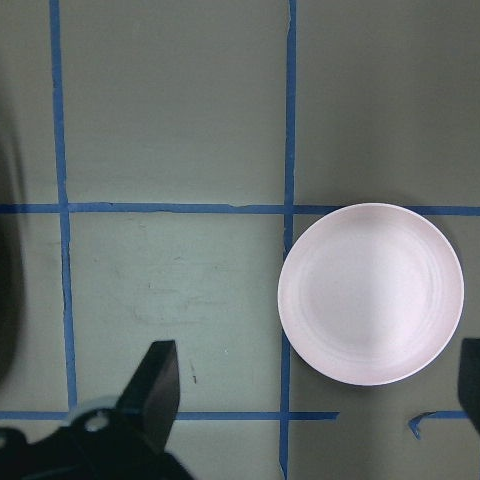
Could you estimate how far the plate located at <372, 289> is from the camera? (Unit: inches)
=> 20.4in
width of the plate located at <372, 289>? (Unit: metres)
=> 0.197m
